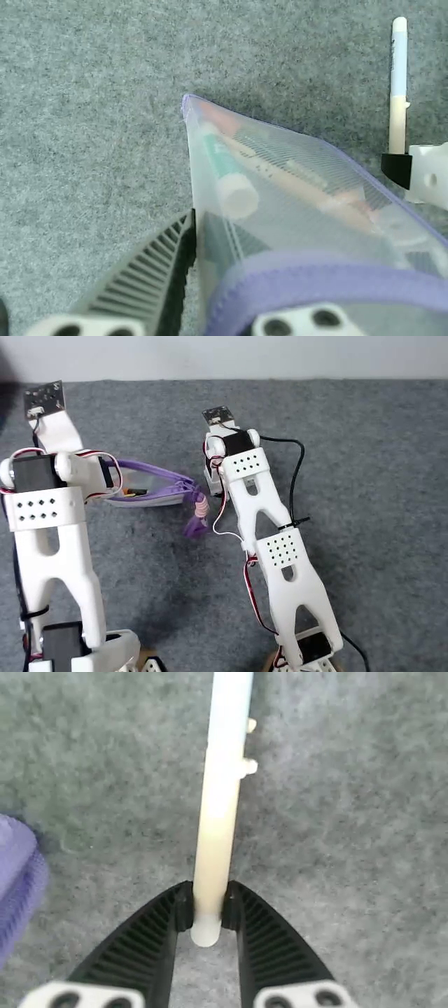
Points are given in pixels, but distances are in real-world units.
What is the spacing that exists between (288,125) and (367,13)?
0.13m

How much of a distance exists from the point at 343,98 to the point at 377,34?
67mm

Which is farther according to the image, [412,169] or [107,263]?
[107,263]

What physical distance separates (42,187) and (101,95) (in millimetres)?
91

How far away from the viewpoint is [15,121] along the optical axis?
0.856 feet

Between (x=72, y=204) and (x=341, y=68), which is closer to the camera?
(x=72, y=204)

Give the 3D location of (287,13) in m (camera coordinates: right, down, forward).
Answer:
(0.057, -0.138, 0.282)

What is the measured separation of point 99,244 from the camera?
27.0cm

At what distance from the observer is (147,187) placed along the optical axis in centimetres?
27.3

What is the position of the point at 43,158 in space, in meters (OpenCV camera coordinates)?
(-0.149, -0.009, 0.264)

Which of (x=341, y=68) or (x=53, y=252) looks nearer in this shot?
(x=53, y=252)

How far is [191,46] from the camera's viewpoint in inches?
10.79

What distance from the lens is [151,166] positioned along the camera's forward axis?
0.27 m

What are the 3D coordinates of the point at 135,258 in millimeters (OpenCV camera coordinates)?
(-28, 28, 99)

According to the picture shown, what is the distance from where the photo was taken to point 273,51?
0.924 ft

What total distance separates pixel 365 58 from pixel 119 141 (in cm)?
23.3

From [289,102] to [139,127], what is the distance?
5.32 inches

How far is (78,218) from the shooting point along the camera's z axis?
0.878ft

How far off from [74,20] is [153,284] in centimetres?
25.6

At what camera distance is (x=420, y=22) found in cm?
29.5

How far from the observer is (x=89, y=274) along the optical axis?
269 mm
